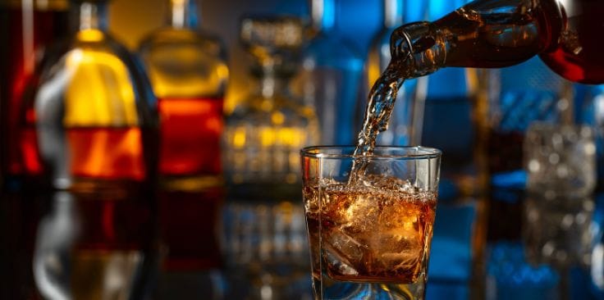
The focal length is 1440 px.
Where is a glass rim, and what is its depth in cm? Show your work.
Location: (403, 156)
Edges: (299, 151), (441, 152)
Apparent size = sqrt((441 - 299)^2 + (152 - 151)^2) = 142 px
Actual size ≈ 8.4 cm
Distance from the camera = focal length * actual size / apparent size = 1440 * 8.4 / 142 = 85.2 cm
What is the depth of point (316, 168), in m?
0.855
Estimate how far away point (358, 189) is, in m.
0.845
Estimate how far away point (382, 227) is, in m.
0.845
